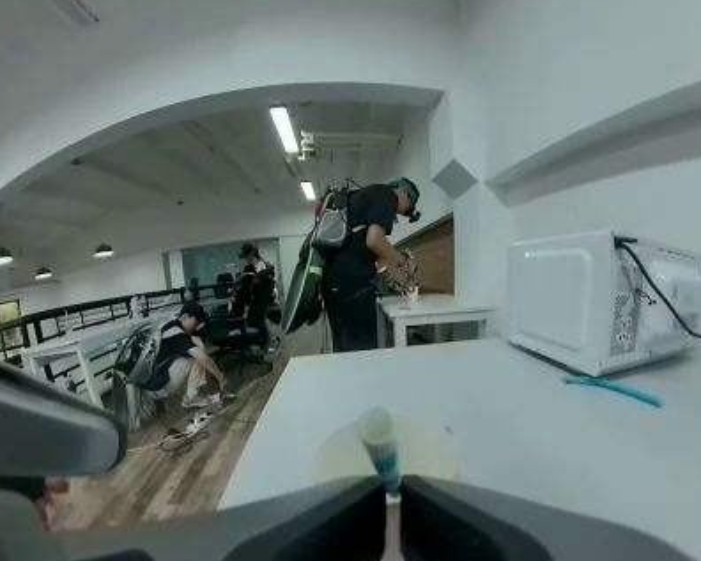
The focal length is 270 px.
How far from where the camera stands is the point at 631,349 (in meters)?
0.306

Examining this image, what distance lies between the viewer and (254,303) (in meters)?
3.018

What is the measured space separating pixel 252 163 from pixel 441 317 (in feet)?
16.612

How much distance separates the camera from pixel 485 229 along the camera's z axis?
4.881ft

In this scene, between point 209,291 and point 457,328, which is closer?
point 457,328

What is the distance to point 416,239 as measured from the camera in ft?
11.216

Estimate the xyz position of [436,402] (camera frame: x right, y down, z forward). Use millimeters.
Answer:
(121, 172, 339)

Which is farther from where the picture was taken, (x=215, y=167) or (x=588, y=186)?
(x=215, y=167)

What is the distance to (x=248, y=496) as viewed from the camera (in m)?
0.190

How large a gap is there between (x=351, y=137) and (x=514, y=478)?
12.938ft

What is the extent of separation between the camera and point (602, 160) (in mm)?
784

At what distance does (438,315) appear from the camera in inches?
48.53

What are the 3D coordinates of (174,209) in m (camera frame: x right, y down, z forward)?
(-3.558, -1.554, 5.162)

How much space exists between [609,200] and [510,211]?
691mm

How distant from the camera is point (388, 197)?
4.428ft

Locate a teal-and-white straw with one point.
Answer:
(383, 457)

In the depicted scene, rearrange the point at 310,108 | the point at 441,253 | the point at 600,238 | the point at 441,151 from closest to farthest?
the point at 600,238 < the point at 441,151 < the point at 441,253 < the point at 310,108

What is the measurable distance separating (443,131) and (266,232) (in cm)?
414.6
